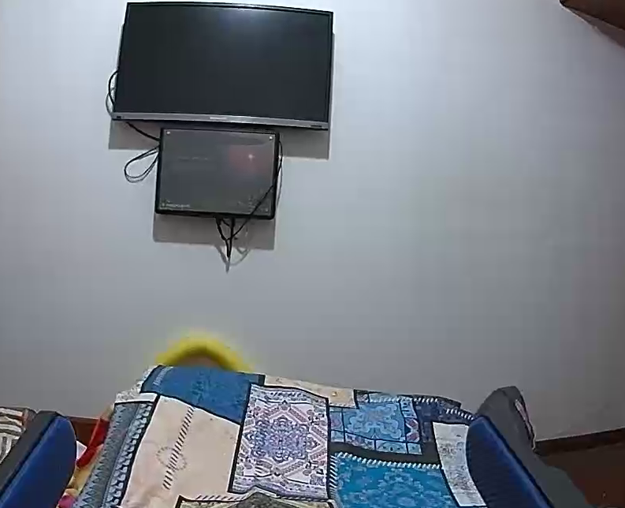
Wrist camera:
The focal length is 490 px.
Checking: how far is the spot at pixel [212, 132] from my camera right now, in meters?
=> approximately 1.533 m
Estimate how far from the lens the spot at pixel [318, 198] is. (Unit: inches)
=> approximately 66.0 in
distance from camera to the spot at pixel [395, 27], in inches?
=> approximately 66.0 in
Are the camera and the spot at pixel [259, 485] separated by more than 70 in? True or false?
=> false
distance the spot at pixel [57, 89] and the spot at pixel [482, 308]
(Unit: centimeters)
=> approximately 179.2 cm
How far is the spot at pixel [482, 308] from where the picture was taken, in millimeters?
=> approximately 1806 mm
